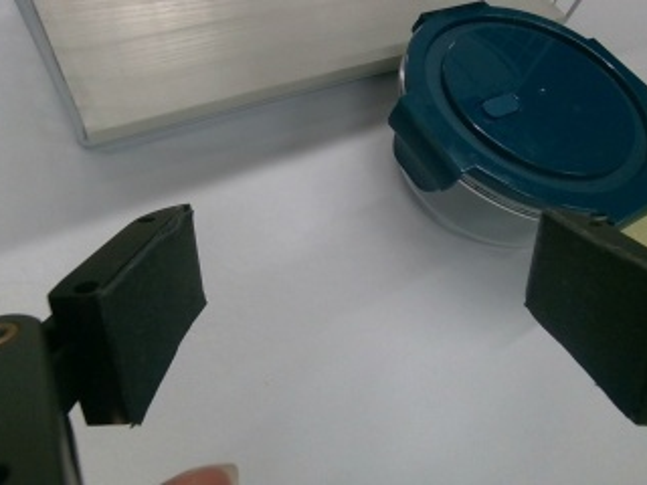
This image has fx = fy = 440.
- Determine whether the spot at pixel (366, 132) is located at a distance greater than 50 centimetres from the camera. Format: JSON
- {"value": false}
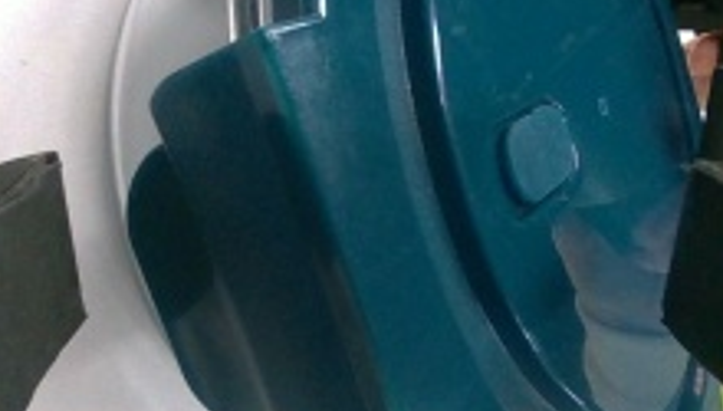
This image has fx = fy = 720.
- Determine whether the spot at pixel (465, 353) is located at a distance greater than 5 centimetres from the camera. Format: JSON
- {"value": true}
